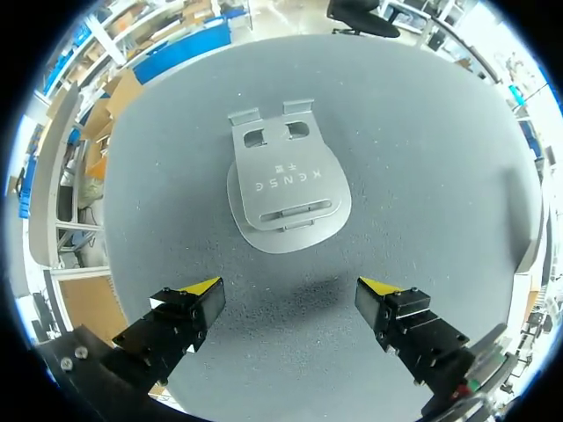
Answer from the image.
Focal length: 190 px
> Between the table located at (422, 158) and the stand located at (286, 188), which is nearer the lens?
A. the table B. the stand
B
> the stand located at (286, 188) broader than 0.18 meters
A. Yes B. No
B
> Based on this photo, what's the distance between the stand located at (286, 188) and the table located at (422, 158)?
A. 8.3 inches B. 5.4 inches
B
